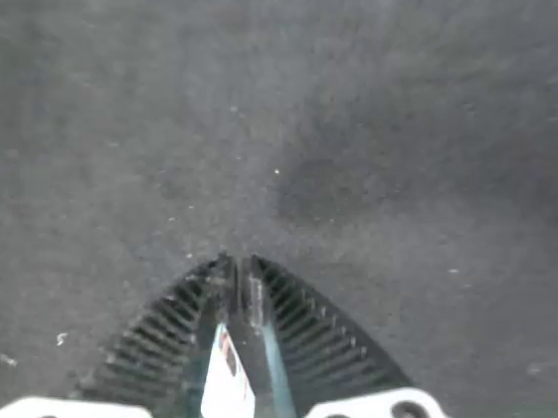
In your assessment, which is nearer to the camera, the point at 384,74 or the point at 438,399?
the point at 384,74

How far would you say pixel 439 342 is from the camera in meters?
0.159

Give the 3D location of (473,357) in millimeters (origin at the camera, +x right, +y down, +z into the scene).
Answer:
(68, 52, 162)

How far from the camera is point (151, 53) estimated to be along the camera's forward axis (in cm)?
11.3

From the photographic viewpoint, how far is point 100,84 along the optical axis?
0.117 m

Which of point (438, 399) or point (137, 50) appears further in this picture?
point (438, 399)

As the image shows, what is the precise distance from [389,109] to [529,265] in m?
0.068

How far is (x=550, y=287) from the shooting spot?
0.145m

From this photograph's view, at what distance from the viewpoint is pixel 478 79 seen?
0.114 metres

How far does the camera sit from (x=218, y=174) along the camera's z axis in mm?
129

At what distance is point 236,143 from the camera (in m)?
0.125

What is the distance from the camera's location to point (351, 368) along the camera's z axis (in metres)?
0.089

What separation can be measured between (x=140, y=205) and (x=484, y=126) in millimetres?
99

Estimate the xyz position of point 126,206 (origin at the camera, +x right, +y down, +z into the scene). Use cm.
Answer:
(-4.6, -0.1, 13.6)

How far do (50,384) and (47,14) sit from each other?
140 mm

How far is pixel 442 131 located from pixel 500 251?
0.147 feet

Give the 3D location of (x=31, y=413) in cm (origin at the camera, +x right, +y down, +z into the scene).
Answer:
(-4.1, 3.4, 7.4)

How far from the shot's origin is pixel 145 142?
125mm

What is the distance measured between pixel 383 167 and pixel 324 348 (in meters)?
0.055
